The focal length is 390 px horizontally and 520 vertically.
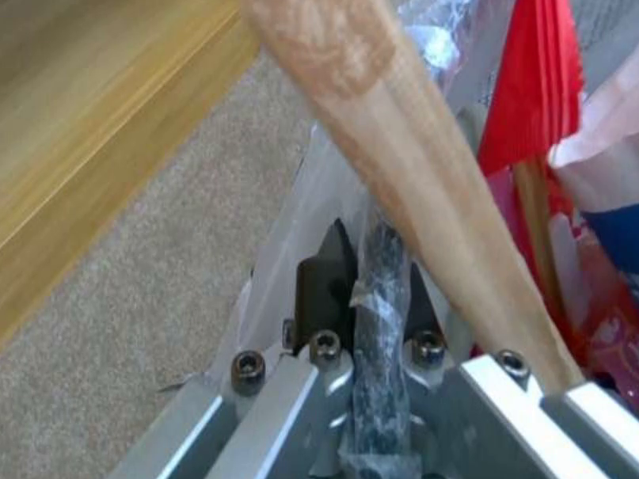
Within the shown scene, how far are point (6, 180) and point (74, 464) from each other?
0.256 metres

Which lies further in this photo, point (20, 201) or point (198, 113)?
point (198, 113)

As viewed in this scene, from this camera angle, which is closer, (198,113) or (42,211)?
(42,211)

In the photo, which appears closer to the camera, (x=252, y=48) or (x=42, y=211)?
(x=42, y=211)

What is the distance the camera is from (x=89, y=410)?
42.8 cm

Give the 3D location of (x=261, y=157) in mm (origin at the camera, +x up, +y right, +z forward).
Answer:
(98, -92, 615)

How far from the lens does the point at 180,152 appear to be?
1.954 ft

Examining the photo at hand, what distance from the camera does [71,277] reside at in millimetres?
494

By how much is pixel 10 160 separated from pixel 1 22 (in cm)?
22.4

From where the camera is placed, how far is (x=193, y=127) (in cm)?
60.7

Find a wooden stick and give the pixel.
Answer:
[411,188]

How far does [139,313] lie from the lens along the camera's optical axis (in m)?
0.482

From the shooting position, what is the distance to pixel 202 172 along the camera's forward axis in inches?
23.19

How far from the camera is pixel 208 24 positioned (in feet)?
1.933

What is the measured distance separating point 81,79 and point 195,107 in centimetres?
15.5

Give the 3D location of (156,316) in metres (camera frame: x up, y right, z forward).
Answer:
(-0.073, -0.207, 0.483)

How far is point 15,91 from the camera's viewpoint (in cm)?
50.1

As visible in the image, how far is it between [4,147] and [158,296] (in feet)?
0.739
